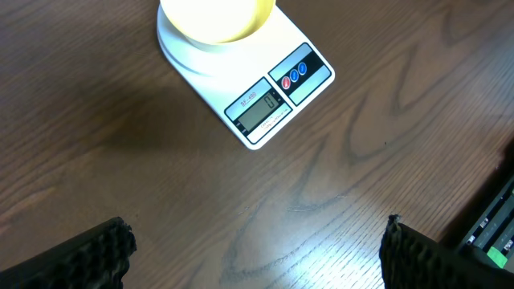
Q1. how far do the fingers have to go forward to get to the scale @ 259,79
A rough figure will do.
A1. It's 25 centimetres.

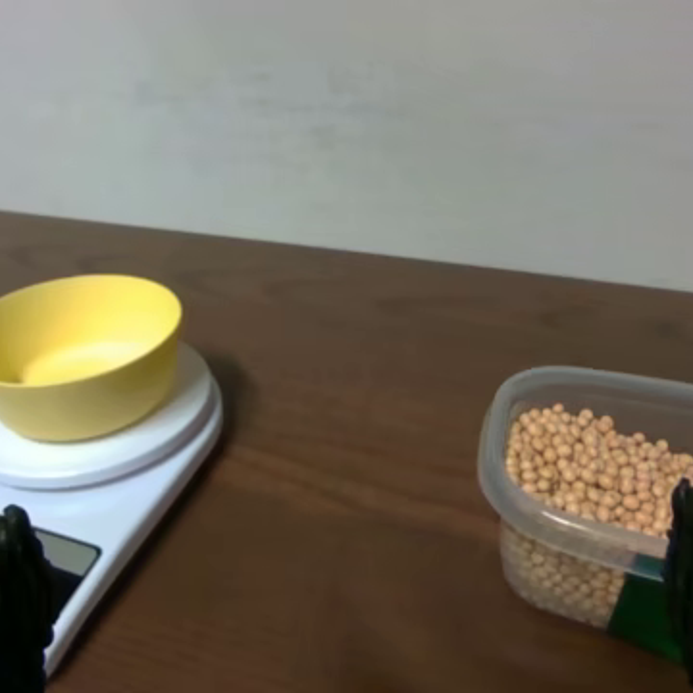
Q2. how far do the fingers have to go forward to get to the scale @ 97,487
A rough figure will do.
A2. It's 19 centimetres.

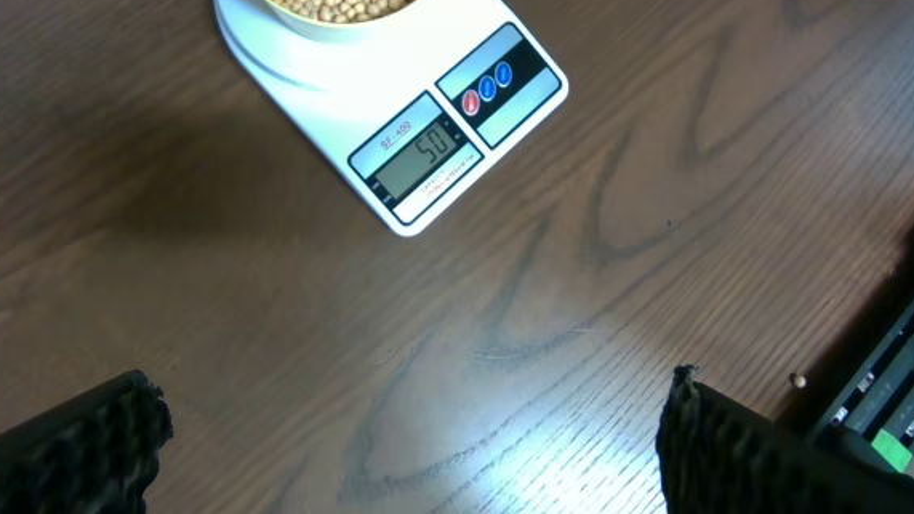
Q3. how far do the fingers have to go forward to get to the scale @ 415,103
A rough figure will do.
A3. It's 25 centimetres.

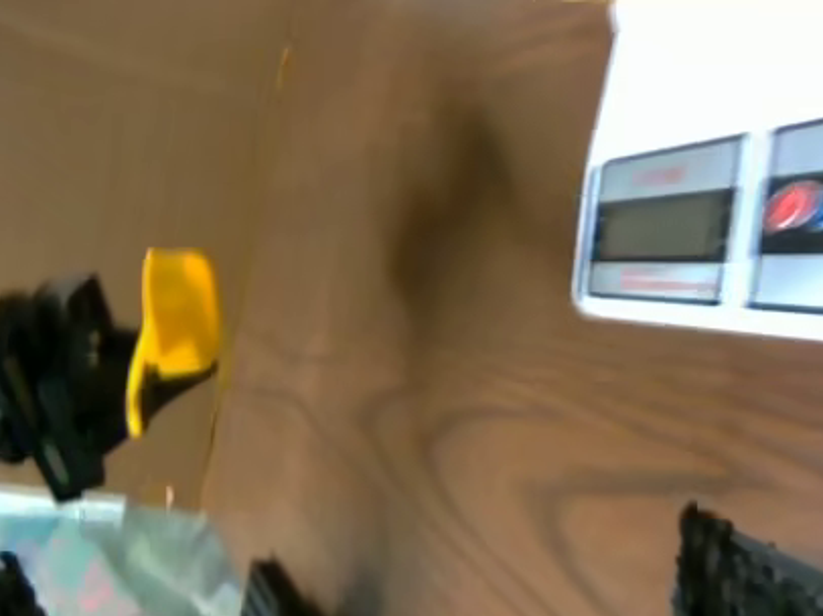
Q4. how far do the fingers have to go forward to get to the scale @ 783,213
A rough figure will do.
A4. It's 12 centimetres.

